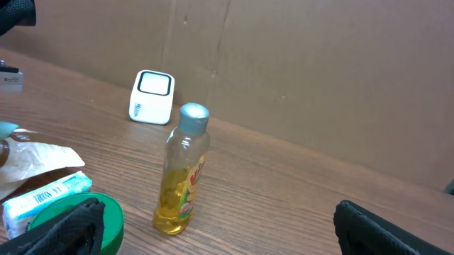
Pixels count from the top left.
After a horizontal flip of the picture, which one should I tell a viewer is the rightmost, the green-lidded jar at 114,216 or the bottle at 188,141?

The green-lidded jar.

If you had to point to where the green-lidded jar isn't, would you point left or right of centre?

Right.

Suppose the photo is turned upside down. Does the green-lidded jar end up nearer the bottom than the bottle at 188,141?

No.

